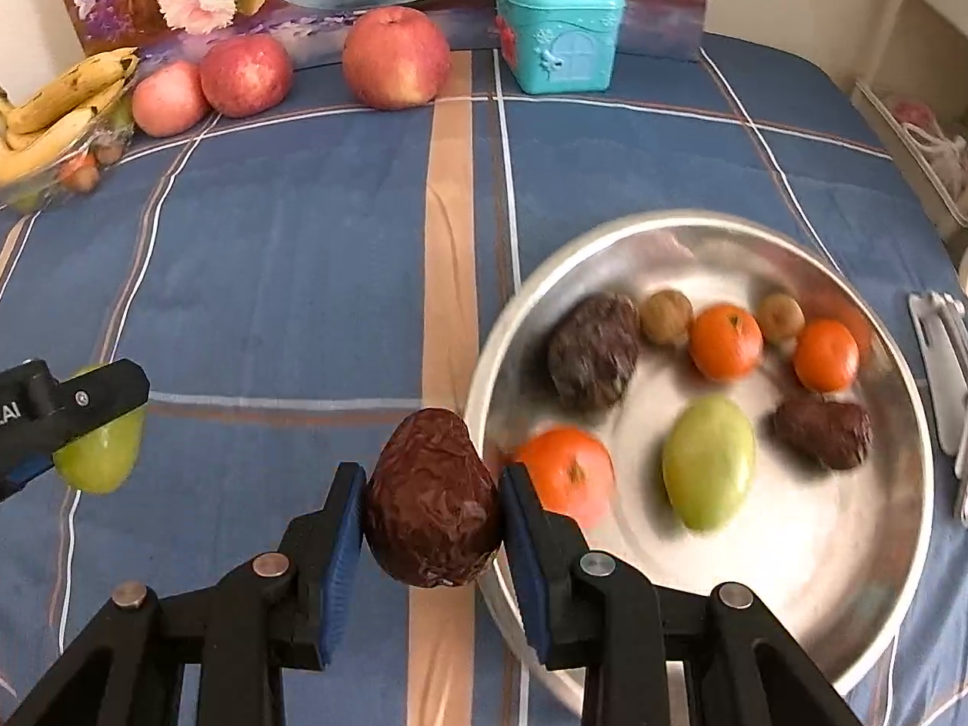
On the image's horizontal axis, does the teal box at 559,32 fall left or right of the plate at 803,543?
Left
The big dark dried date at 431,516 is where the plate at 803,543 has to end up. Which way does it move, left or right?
Left
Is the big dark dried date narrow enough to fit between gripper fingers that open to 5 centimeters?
Yes
